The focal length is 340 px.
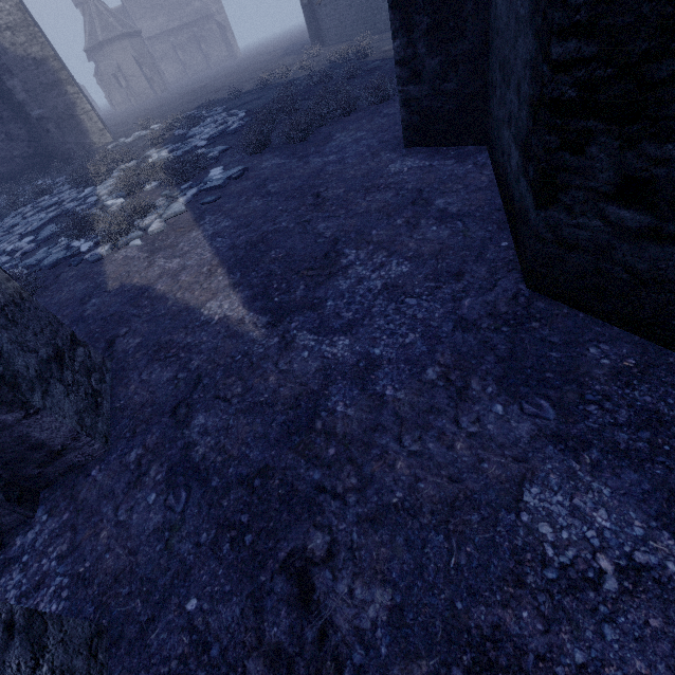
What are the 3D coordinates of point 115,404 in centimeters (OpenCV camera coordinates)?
(-194, 59, 296)

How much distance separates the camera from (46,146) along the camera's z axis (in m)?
17.2

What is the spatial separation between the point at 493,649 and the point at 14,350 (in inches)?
123

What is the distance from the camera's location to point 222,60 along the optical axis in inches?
2497

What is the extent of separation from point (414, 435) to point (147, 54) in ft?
226

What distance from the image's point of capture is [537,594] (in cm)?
137

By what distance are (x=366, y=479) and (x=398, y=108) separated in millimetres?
7681

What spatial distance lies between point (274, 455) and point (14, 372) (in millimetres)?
1734

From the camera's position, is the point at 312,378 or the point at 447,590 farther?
the point at 312,378

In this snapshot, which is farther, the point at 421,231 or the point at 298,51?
the point at 298,51

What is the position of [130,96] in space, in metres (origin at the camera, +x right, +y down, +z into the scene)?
(-29.62, -34.44, 48.47)

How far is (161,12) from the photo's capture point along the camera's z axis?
57.4 meters

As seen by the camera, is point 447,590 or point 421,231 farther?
point 421,231

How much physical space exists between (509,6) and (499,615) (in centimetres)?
380

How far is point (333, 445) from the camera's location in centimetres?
208

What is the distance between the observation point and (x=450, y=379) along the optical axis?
2.18m

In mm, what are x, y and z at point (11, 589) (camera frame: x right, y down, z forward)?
(-1961, 1516, 2032)

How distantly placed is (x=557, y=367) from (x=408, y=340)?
0.94 metres

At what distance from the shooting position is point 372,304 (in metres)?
2.91

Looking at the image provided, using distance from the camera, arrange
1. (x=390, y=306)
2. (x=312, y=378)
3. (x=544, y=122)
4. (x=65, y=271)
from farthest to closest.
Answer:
(x=65, y=271) > (x=390, y=306) > (x=312, y=378) > (x=544, y=122)

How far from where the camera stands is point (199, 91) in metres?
29.3

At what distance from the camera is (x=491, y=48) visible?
138 inches

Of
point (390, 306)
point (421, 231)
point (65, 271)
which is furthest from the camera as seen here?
point (65, 271)
